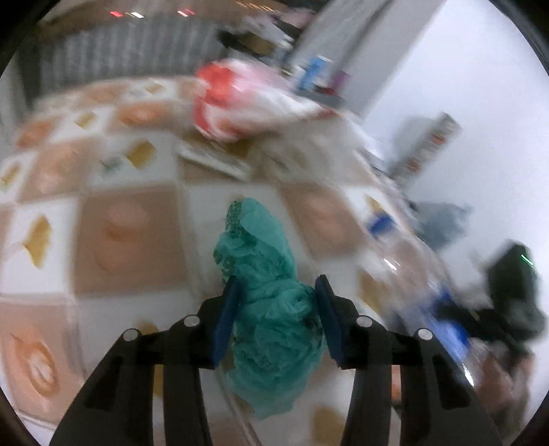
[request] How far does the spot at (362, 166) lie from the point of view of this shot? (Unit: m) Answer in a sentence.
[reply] Looking through the camera, the spot at (362, 166) is about 0.339 m away.
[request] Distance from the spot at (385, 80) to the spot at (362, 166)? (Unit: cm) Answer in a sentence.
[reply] The direct distance between the spot at (362, 166) and the spot at (385, 80) works out to 100.9 cm.
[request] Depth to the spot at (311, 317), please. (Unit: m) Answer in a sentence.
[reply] The spot at (311, 317) is at a depth of 0.108 m.
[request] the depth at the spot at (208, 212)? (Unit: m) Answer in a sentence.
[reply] The range from the camera to the spot at (208, 212) is 0.175 m.
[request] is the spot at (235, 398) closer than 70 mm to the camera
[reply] No.
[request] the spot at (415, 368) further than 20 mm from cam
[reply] Yes.
